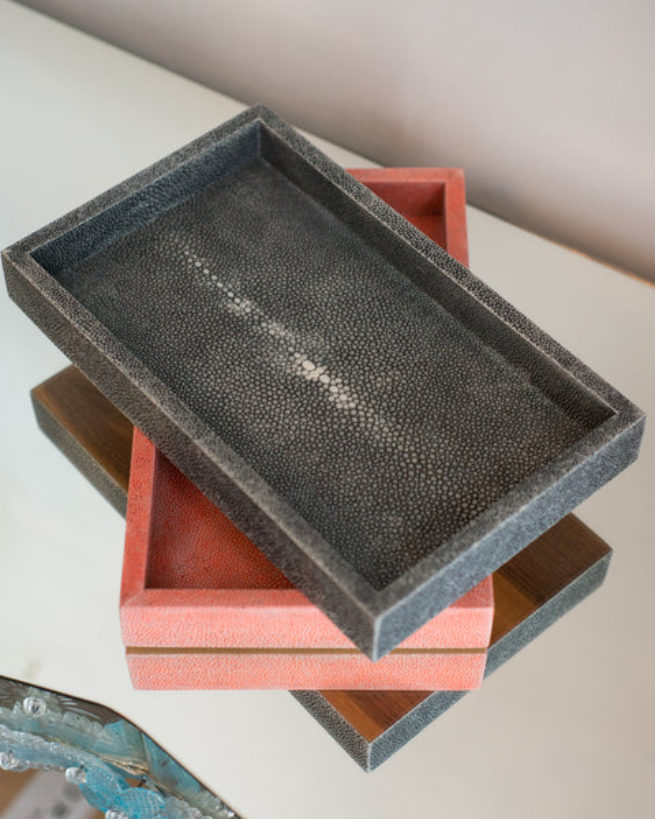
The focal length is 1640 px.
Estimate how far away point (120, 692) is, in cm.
59.3
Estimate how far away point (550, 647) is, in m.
0.60
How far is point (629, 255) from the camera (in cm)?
68.0
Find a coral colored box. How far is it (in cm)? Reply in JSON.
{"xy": [244, 594], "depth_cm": 53.2}
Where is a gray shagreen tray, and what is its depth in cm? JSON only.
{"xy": [351, 711], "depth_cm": 56.7}
